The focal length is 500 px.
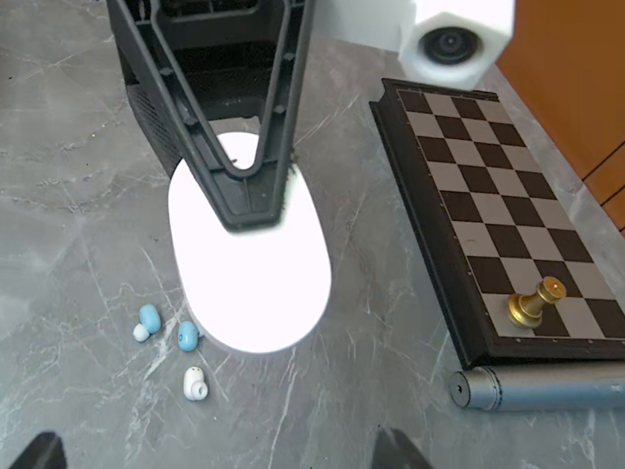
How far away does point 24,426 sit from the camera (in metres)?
0.323

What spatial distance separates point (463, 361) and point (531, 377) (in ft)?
0.162

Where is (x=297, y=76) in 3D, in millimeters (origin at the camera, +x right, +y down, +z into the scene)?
(-5, -42, 140)

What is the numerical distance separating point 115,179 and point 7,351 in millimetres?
170

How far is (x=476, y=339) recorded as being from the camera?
46.4 centimetres

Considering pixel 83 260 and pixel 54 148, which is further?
pixel 54 148

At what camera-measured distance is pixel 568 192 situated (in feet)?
2.209

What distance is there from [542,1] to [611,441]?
0.534 metres

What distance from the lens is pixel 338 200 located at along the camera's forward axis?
53.2 centimetres

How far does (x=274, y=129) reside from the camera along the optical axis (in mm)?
140

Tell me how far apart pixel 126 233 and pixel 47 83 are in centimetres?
19.8

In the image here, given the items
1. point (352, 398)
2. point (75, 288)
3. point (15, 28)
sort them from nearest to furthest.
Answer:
point (75, 288) < point (352, 398) < point (15, 28)

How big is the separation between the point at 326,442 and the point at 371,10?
30.4 cm

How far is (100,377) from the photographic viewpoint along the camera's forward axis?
35.7cm

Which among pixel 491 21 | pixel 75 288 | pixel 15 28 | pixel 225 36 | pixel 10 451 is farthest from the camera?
pixel 15 28

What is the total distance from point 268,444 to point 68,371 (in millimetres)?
152

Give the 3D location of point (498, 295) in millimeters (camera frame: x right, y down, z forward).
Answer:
(156, 46, 484)

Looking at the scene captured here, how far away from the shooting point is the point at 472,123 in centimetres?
61.8

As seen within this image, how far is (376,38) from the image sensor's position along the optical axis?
0.640ft

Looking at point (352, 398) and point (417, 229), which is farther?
point (417, 229)

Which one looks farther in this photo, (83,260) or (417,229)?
(417,229)

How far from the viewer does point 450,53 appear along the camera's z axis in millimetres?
193

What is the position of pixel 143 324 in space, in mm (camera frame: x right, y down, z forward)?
(-131, 64, 378)
